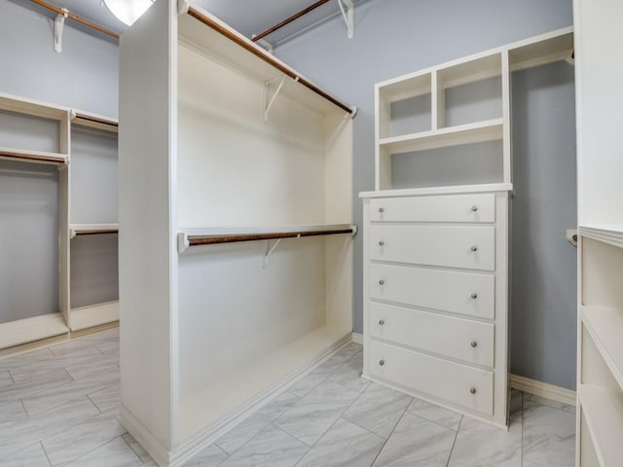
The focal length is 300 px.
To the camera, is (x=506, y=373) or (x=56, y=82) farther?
(x=56, y=82)

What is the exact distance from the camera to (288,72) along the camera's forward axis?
6.09ft

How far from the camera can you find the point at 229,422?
1.47 m

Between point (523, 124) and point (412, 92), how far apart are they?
0.74 meters

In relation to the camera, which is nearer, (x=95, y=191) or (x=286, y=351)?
(x=286, y=351)

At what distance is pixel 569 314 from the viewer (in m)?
1.68

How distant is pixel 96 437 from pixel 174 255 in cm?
100

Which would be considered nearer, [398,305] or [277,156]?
[398,305]

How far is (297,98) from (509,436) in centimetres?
244

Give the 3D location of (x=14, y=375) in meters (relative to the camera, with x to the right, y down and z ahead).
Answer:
(-1.93, 0.92, 1.93)

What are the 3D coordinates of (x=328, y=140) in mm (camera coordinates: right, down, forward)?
(150, -820, 2633)

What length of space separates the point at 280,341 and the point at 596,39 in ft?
7.38

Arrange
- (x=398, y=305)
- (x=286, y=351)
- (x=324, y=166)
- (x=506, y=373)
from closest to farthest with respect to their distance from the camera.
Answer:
(x=506, y=373) < (x=398, y=305) < (x=286, y=351) < (x=324, y=166)

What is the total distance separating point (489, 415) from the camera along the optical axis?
4.91 ft

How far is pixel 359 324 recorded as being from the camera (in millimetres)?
2484

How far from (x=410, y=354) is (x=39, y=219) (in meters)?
3.03

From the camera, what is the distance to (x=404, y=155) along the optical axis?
2186mm

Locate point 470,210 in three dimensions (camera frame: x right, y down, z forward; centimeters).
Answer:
(81, -12, 152)

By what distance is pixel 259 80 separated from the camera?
2037mm

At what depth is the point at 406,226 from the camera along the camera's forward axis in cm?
173

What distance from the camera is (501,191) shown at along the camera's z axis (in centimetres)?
143

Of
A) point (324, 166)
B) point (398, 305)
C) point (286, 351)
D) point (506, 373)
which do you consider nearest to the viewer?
point (506, 373)

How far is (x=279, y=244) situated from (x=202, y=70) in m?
1.20
